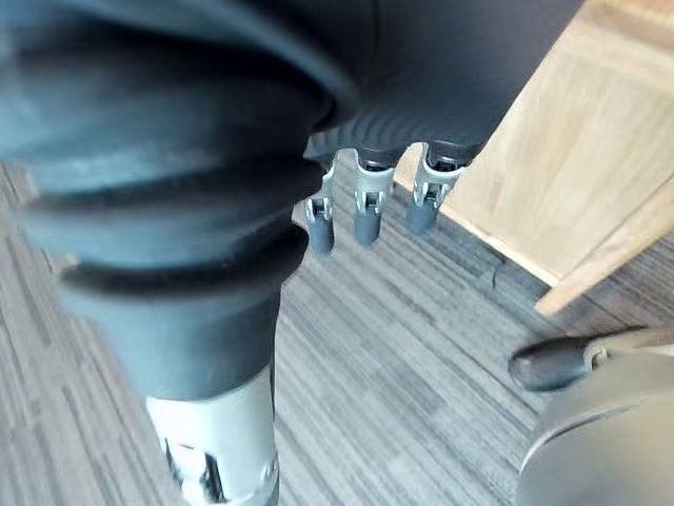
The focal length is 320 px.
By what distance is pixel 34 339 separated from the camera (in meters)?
0.854

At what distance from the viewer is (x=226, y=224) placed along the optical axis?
52 millimetres

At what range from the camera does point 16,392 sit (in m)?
0.823

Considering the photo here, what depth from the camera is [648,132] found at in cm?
17.9

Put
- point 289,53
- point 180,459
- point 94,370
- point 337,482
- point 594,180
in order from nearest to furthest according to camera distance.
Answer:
point 289,53 < point 180,459 < point 594,180 < point 337,482 < point 94,370

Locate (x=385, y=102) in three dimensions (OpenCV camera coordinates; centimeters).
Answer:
(1.4, -3.9, 7.6)

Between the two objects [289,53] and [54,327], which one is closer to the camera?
[289,53]

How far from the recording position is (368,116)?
3.16 inches

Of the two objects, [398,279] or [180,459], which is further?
[398,279]

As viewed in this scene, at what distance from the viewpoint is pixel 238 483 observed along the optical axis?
3.22 inches

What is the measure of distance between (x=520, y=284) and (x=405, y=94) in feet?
1.862

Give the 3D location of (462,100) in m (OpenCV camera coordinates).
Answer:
(0.035, -0.043, 0.084)

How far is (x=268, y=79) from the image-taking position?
48 millimetres

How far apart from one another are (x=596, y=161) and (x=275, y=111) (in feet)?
0.855

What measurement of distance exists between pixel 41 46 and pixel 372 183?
136 millimetres

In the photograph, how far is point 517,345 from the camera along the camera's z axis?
52.3 centimetres

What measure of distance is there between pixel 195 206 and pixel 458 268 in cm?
59.6

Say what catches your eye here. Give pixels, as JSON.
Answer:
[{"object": "wooden stand", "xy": [569, 158]}]
